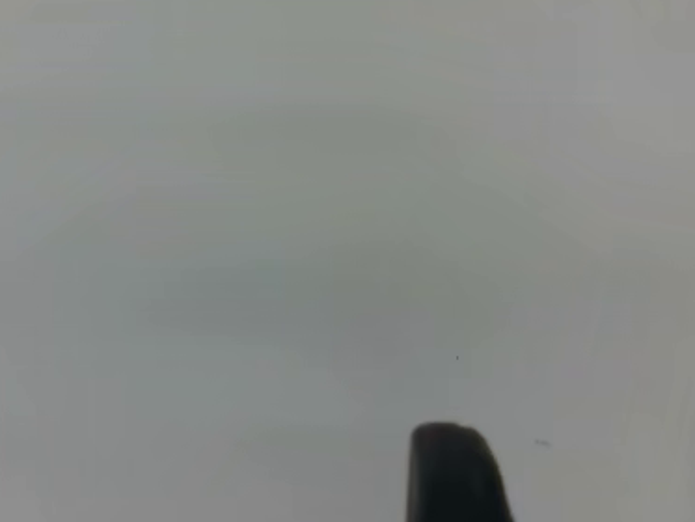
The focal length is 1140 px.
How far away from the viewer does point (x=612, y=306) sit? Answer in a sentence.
From the lens, point (x=612, y=306) is about 0.503 metres away.
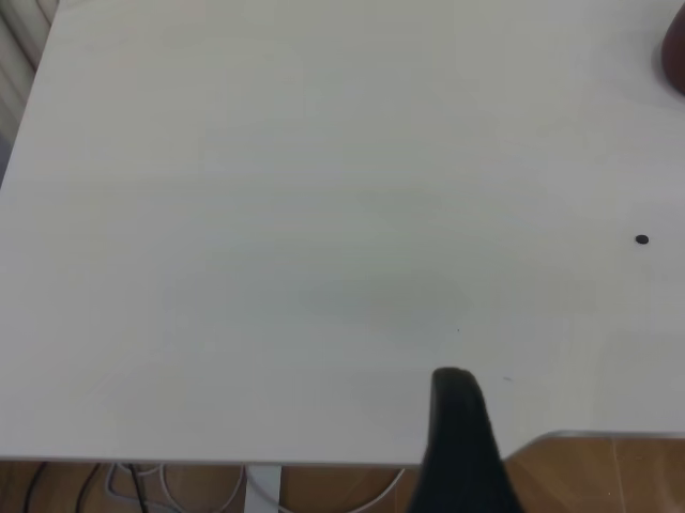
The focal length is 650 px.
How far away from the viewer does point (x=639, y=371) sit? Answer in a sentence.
From the lens, point (x=639, y=371) is about 0.466 metres away.
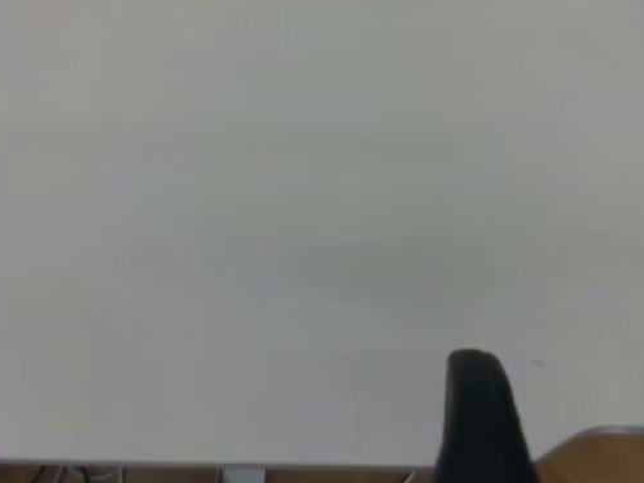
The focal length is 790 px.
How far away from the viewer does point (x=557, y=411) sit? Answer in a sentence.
From the lens, point (x=557, y=411) is about 0.454 metres away.
